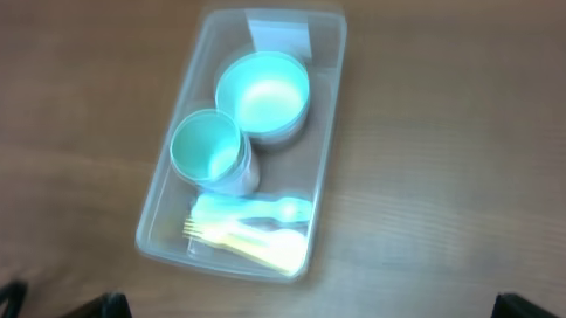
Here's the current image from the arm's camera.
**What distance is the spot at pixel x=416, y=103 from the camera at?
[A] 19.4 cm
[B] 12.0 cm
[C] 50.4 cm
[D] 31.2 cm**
[C]

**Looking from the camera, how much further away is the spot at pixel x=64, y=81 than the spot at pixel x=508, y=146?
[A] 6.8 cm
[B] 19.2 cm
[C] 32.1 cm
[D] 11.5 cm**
[B]

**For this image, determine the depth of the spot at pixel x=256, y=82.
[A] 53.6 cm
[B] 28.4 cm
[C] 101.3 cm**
[A]

